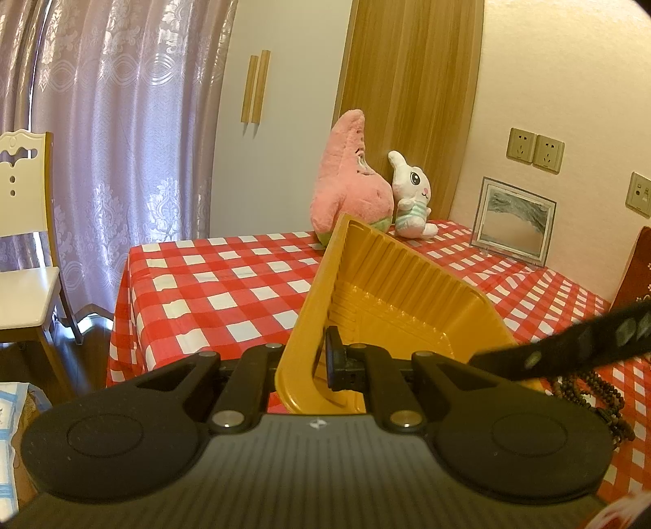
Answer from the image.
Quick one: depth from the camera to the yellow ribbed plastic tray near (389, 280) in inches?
13.3 inches
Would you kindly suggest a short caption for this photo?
Gripper at a cheerful checked table
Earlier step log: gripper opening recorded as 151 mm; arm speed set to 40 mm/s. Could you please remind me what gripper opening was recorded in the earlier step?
151 mm
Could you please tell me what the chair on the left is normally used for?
It is normally used for sitting on.
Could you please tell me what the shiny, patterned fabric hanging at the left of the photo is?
It is a curtain.
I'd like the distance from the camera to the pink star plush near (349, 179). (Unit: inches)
19.2 inches
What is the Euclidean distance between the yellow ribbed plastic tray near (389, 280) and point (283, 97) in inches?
22.8 inches
